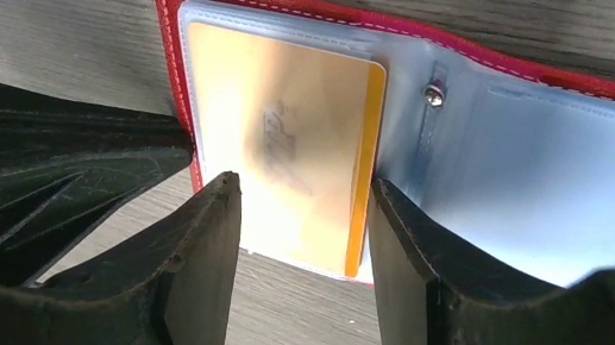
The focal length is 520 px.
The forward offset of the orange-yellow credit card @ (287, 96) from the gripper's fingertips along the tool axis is 13 mm.
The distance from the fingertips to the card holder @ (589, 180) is 74 mm.
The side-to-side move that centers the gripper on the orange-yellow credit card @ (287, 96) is 4 mm left.
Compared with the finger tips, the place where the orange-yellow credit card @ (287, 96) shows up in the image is higher.
